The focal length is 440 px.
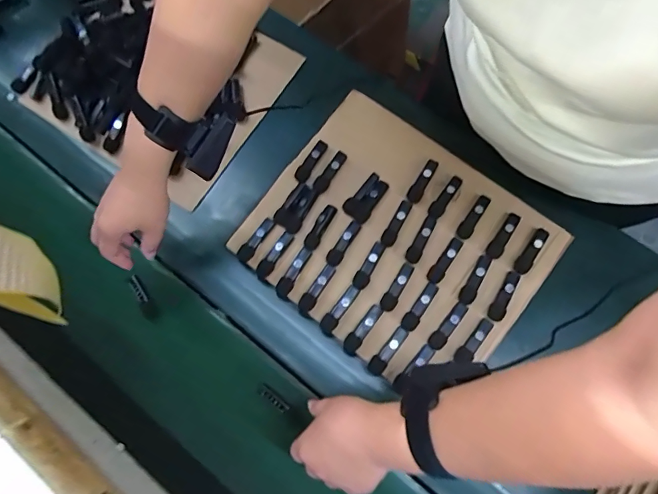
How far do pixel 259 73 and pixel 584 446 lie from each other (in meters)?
0.611

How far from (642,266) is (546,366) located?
350mm

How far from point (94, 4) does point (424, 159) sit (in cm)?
57.7

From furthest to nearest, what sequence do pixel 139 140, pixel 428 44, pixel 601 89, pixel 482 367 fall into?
pixel 428 44 > pixel 139 140 > pixel 482 367 > pixel 601 89

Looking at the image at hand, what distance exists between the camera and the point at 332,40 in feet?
2.916

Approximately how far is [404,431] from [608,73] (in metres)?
0.280

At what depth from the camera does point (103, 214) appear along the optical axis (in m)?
0.480

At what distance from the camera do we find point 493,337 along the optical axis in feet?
1.734

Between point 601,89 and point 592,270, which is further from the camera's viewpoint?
point 592,270

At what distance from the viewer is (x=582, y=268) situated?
0.568 meters

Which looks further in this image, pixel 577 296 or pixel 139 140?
pixel 577 296

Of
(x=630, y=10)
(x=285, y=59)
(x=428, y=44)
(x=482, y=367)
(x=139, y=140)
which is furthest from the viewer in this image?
(x=428, y=44)

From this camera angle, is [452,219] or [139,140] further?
[452,219]

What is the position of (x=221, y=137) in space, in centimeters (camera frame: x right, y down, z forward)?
(-11.3, -11.5, 46.7)

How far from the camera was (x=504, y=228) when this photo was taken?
1.840ft

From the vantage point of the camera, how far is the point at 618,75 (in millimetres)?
246

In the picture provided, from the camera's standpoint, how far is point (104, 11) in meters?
0.704

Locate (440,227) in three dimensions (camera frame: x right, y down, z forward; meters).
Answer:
(0.143, -0.025, 0.564)

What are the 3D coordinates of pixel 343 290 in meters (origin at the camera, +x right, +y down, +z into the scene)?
(0.018, 0.054, 0.559)

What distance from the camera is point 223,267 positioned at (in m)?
0.621

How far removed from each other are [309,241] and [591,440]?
38.5 centimetres

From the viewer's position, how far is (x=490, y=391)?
315mm

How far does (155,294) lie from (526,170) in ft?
1.631
